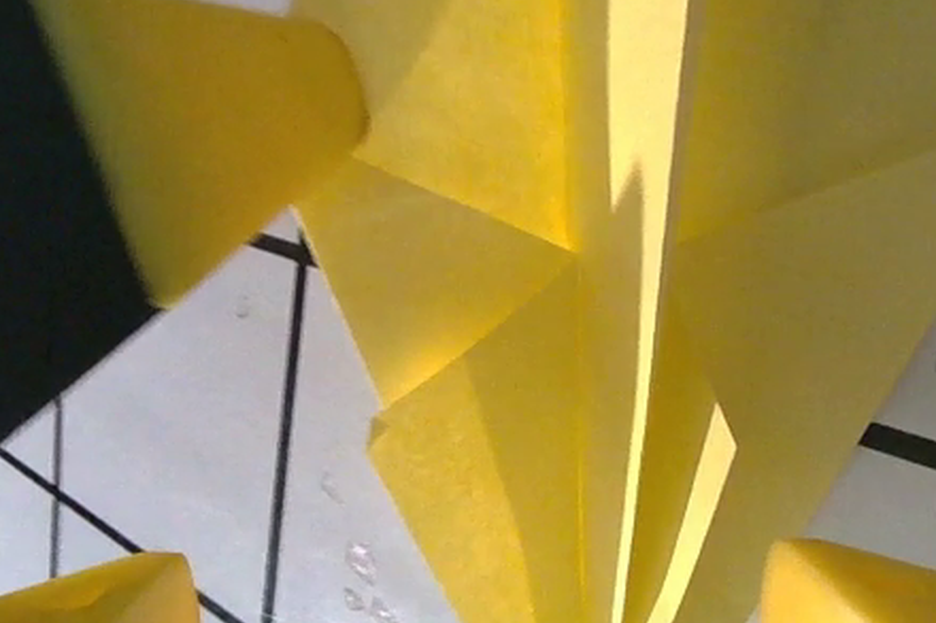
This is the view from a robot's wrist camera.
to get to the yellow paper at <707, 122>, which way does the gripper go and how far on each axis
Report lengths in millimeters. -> 33 mm to the right; 40 mm up; 48 mm forward
